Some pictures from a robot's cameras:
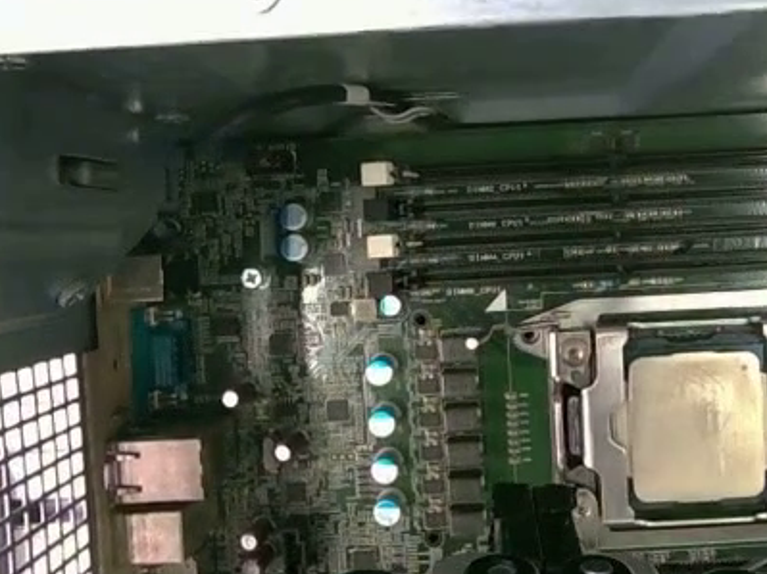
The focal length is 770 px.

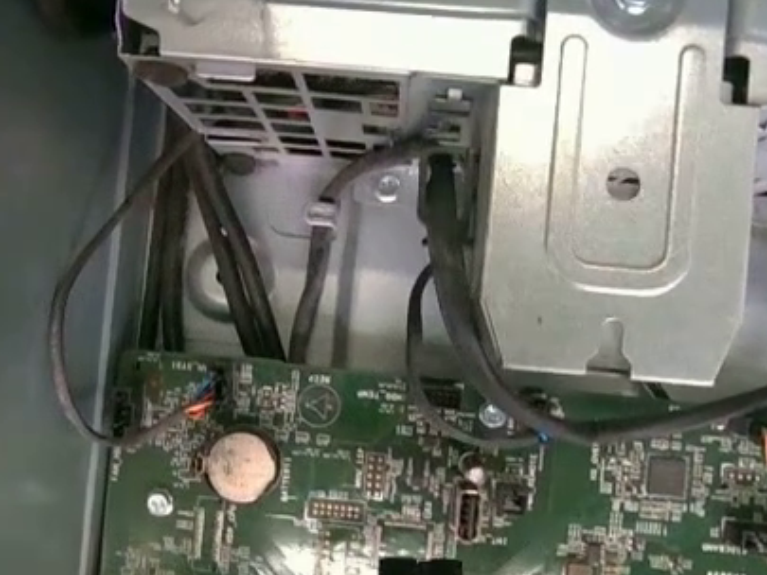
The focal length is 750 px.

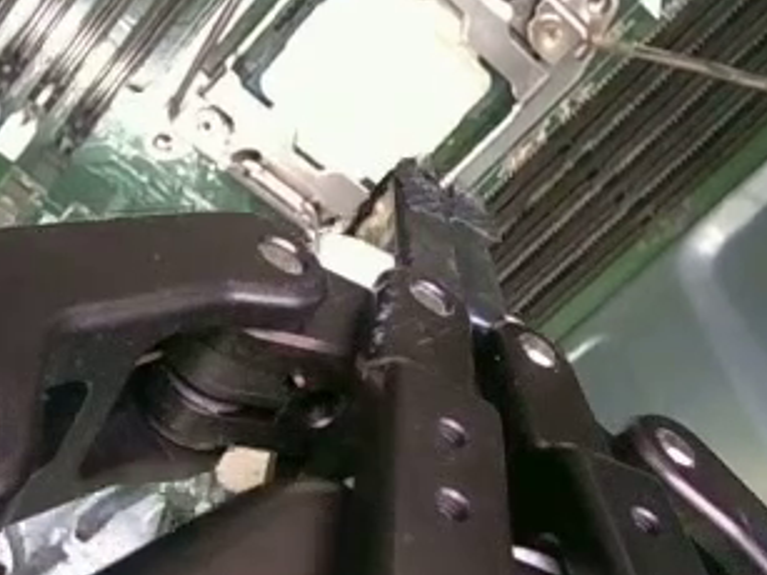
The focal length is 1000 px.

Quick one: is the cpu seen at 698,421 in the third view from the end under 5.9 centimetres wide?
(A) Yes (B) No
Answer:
A
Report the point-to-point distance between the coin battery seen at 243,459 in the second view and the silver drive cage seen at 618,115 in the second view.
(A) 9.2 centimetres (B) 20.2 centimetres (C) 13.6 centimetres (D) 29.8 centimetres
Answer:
C
